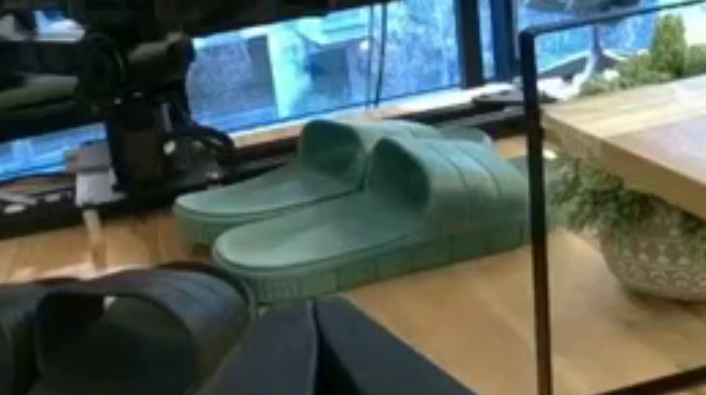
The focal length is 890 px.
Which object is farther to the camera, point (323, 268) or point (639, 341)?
point (323, 268)

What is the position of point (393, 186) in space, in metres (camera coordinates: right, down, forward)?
(0.026, -0.008, 0.635)

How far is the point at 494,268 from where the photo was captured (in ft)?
1.909

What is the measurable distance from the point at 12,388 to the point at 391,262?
251 mm

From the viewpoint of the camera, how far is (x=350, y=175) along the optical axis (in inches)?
26.78

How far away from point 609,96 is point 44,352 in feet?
1.001

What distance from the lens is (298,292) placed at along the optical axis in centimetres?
56.5

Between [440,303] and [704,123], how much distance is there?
0.238 m

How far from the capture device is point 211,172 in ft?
2.508

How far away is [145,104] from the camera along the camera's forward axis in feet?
2.379

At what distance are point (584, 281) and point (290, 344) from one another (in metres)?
0.484

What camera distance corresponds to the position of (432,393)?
80 mm

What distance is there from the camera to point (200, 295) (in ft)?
1.542

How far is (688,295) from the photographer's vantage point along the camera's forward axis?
1.667ft

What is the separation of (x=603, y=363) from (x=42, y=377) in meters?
0.287

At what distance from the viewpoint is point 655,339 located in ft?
1.581

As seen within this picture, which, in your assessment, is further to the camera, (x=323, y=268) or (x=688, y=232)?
(x=323, y=268)

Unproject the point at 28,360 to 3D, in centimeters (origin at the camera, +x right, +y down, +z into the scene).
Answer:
(-17.2, 8.7, 45.0)

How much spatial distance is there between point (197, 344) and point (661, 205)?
0.251 m

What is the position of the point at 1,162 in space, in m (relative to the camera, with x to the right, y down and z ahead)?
(-0.414, -0.042, 0.992)
